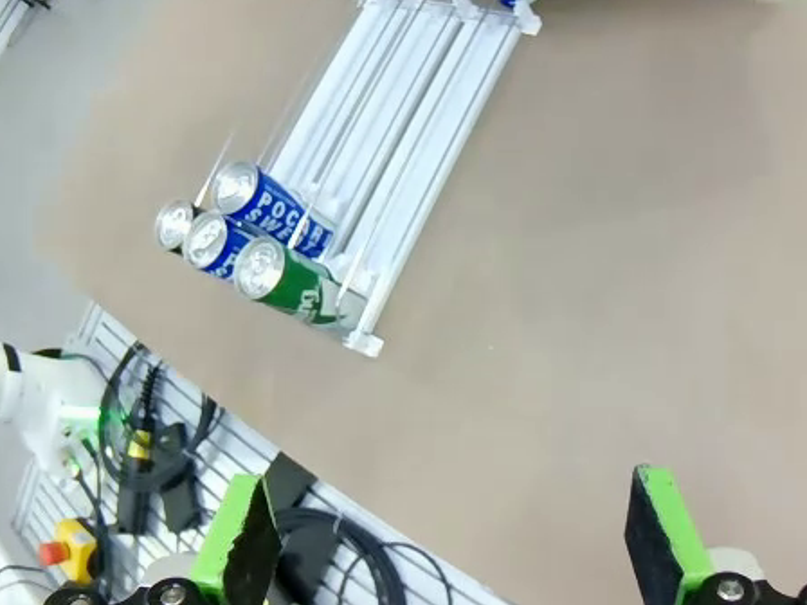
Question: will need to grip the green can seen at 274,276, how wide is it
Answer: 4.5 cm

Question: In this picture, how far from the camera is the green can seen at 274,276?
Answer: 49.5 cm

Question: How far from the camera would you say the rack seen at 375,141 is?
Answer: 67.0 cm

